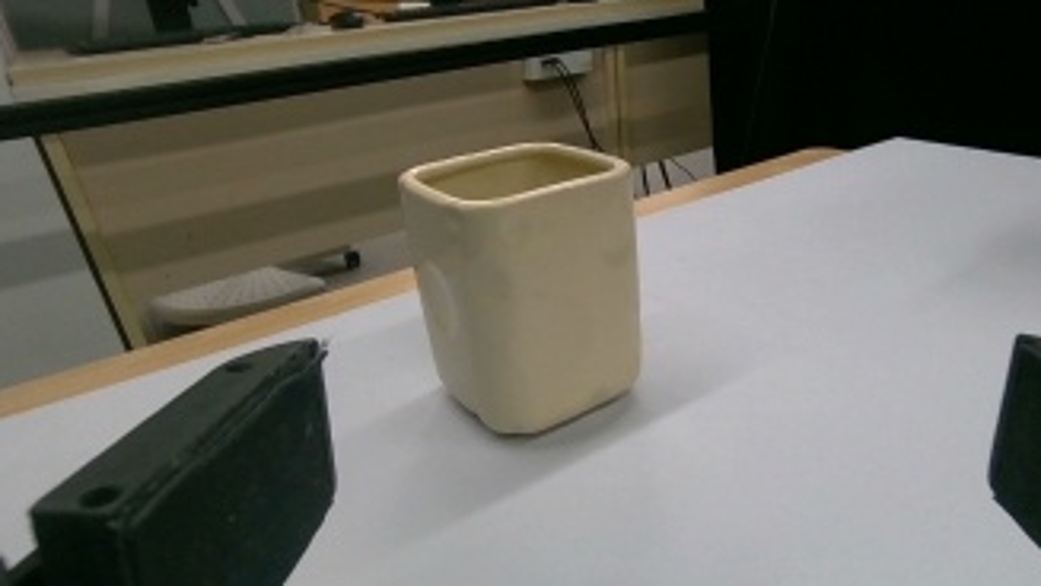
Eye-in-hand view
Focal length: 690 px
[request] At what distance from the camera does the cream cup appear (meters)? Round it.
[reply] 0.26 meters.
[request] More than 0.2 meters wide: is that true of the cream cup?
[reply] No.
